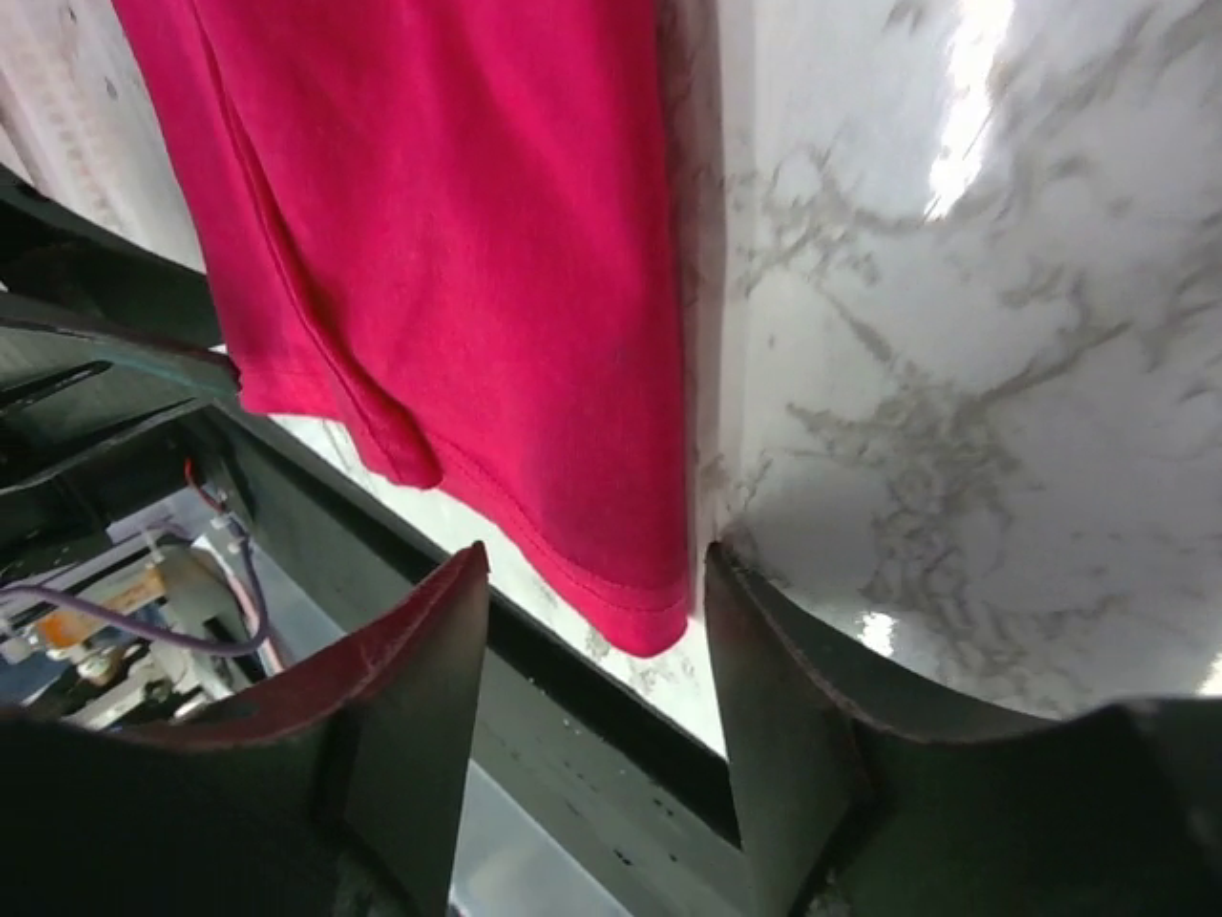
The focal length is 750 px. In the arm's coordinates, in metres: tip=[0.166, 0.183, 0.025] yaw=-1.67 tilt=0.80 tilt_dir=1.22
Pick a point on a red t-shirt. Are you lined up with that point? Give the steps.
Red t-shirt: at (422, 180)
Where the gripper would land if lowered straight down: (601, 562)
Offset right in the image ≈ -0.045 m
Offset up in the image ≈ 0.066 m
Image right, in the arm's axes = (cos(yaw), sin(yaw)) = (cos(-1.67), sin(-1.67)) = (-0.099, -0.995)
Image up, in the arm's axes = (-sin(yaw), cos(yaw)) = (0.995, -0.099)
Move = offset right × image right + offset up × image up = -0.045 × (-0.099, -0.995) + 0.066 × (0.995, -0.099) = (0.070, 0.038) m
Goal = tip + move = (0.166, 0.183) + (0.070, 0.038) = (0.236, 0.221) m
Length of the move = √(0.070² + 0.038²) = 0.080 m
Lined up (within 0.02 m)? 0.080 ≥ 0.02, so no
